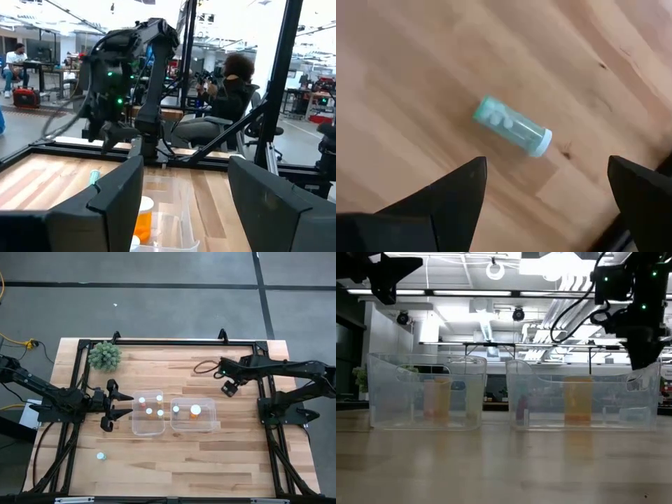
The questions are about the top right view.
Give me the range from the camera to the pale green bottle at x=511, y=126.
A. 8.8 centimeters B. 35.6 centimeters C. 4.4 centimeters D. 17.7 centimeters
D. 17.7 centimeters
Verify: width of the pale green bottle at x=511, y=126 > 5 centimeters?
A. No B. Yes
A. No
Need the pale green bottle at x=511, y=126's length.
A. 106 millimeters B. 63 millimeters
B. 63 millimeters
